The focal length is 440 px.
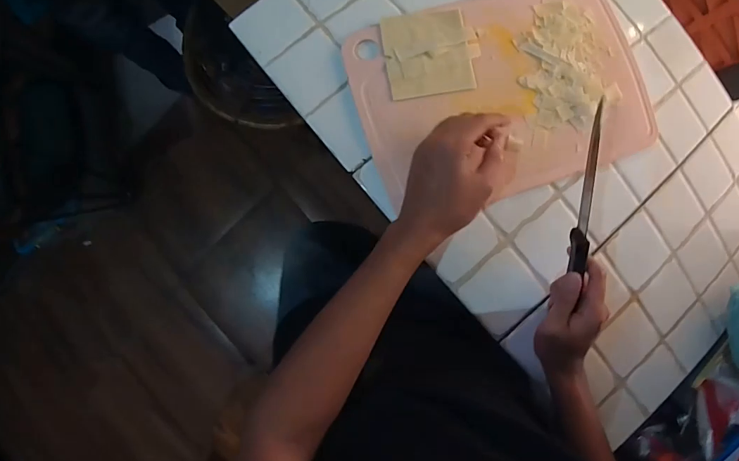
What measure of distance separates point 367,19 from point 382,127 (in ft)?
0.44

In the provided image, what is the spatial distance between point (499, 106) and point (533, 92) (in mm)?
46

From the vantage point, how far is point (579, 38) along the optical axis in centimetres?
44.7

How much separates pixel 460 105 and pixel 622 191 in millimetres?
225

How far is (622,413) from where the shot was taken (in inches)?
18.40

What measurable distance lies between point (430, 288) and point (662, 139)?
1.169 ft

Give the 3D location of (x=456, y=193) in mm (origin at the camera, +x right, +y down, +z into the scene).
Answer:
(78, -34, 387)

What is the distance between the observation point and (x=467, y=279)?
0.47 meters

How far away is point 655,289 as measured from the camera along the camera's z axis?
18.26 inches

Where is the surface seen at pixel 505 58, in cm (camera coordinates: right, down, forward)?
(14.8, -20.1, 45.4)

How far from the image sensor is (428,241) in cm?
39.4

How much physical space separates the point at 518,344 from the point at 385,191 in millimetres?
231

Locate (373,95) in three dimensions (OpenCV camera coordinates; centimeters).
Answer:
(0.0, -14.7, 46.0)

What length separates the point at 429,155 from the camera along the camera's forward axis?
1.333ft

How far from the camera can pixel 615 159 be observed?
457 mm

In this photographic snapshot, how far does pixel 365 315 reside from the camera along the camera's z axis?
1.233 ft

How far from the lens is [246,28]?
473mm
